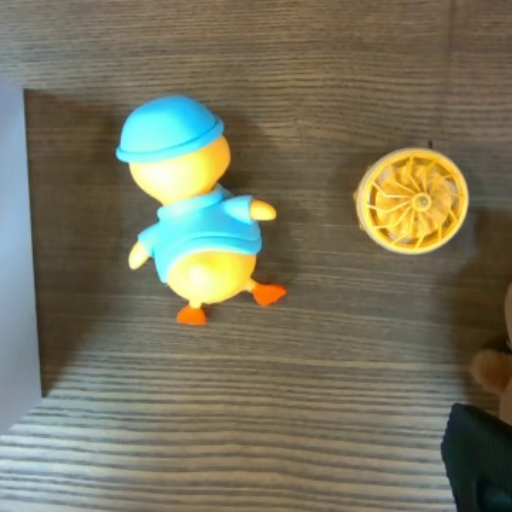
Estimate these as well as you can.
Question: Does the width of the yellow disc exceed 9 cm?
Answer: no

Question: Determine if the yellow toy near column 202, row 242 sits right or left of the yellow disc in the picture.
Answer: left

